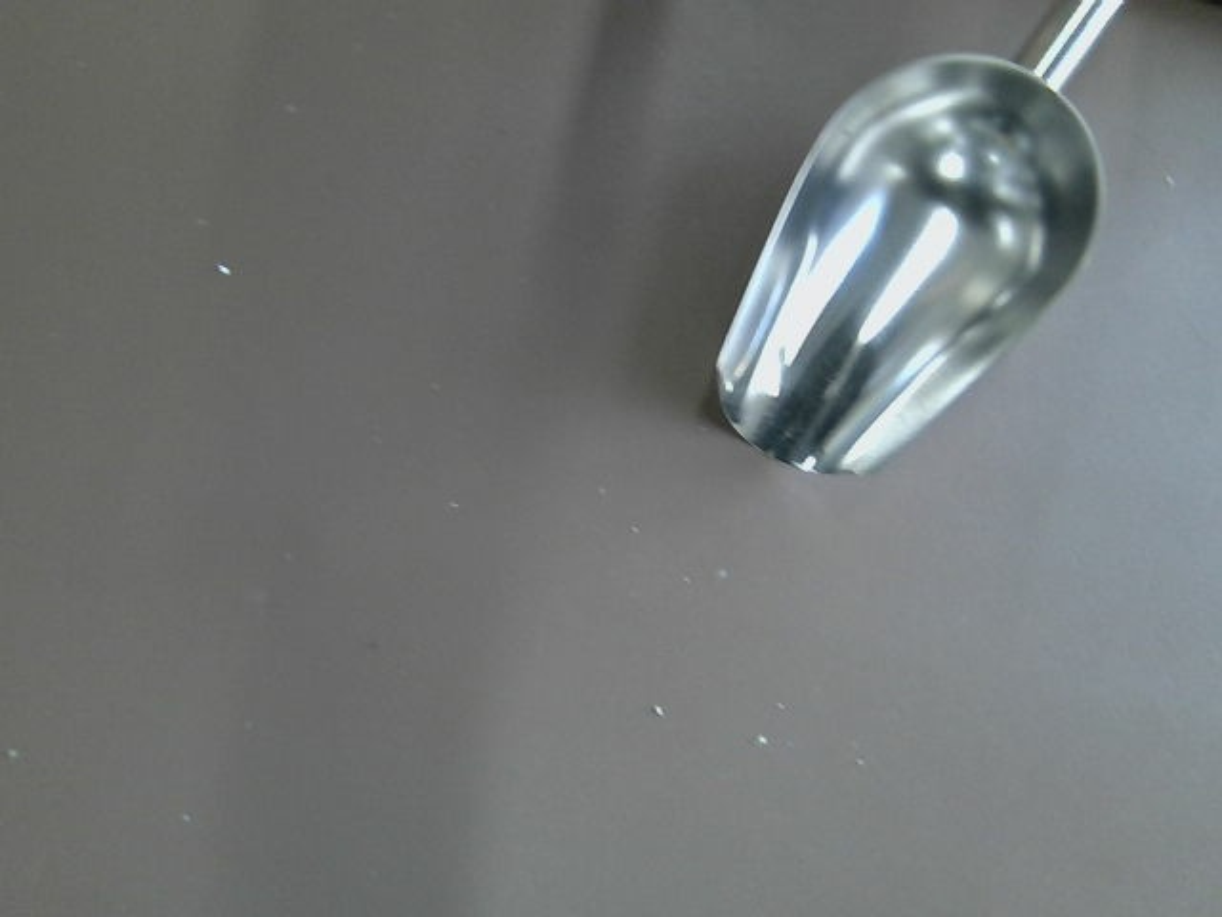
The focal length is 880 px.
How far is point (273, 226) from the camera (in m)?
0.319
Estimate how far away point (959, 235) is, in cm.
30.3
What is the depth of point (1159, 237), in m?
0.336
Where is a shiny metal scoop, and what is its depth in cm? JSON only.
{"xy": [940, 211], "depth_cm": 30.5}
